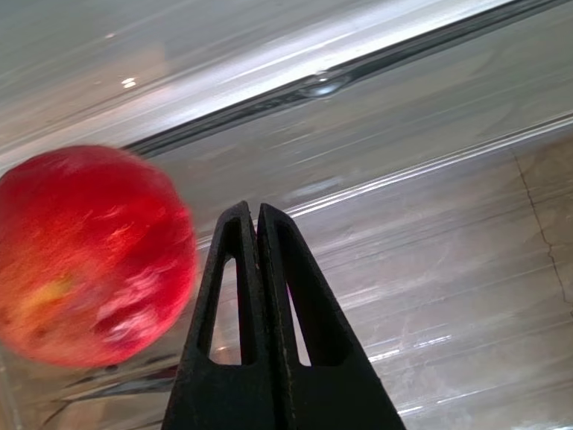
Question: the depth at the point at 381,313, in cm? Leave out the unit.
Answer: 24.6

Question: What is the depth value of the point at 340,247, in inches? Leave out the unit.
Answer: 9.7

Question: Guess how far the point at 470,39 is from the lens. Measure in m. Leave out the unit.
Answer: 0.242

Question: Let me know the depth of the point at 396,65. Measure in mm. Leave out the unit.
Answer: 243

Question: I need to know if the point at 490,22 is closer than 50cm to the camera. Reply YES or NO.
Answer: YES

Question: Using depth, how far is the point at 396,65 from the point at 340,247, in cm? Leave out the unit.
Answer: 9.1

